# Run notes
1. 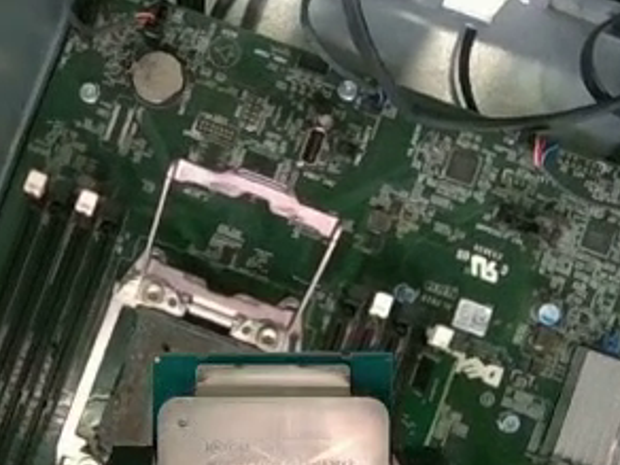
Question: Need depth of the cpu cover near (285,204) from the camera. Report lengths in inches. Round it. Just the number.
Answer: 11

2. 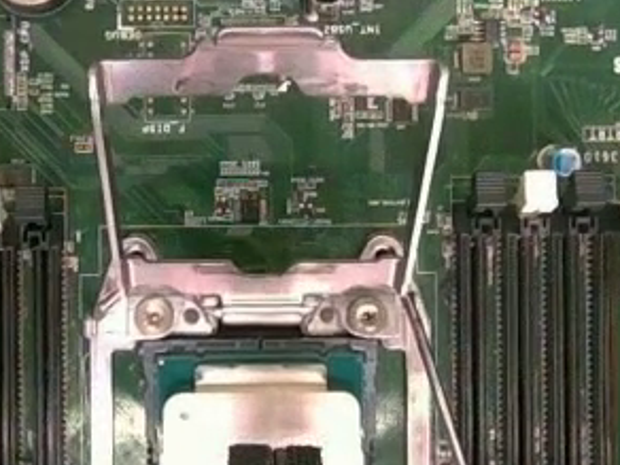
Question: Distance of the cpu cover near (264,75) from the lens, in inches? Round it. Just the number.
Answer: 7

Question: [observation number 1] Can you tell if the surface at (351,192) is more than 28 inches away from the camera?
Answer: no

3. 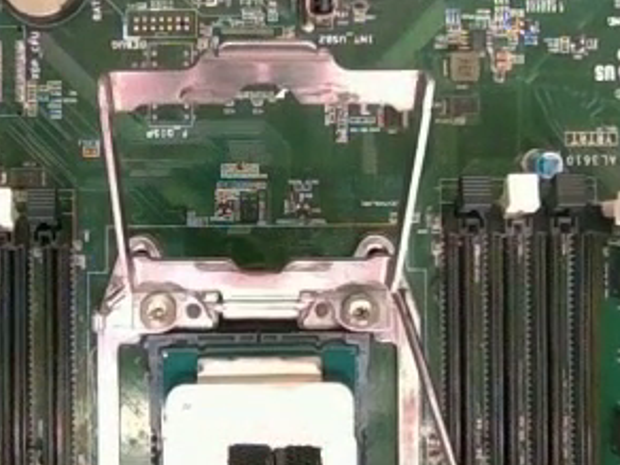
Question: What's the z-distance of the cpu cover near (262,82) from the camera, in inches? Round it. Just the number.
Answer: 8

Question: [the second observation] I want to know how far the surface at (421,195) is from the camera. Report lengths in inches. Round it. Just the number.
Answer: 7

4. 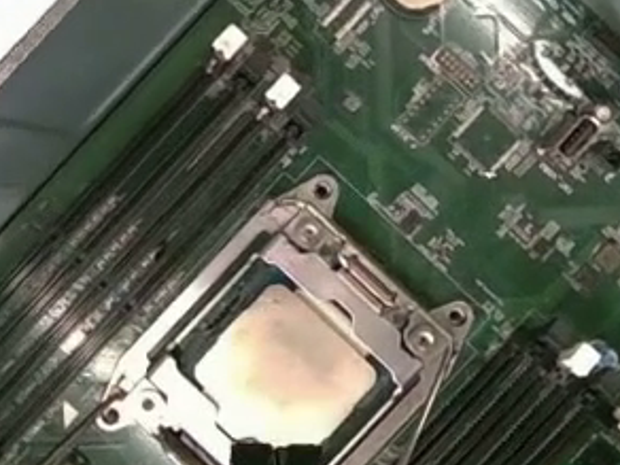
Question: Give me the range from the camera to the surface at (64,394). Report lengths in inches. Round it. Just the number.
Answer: 10

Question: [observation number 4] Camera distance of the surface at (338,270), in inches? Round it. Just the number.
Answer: 10

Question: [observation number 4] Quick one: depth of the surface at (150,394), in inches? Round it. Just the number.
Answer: 10

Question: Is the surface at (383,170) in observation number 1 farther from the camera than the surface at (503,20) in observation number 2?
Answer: yes

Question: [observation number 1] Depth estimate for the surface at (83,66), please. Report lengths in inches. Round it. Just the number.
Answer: 13

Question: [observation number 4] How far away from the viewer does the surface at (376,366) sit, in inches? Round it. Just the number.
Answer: 10

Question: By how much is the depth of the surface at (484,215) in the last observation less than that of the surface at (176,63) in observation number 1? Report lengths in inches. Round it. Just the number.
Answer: 2

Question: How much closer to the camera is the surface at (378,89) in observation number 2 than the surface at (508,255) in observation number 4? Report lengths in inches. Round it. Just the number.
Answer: 3

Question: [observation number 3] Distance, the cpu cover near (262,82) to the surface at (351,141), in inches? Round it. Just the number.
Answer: 1

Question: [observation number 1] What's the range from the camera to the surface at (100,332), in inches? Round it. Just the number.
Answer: 13

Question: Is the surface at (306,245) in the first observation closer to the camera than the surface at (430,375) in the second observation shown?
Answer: no

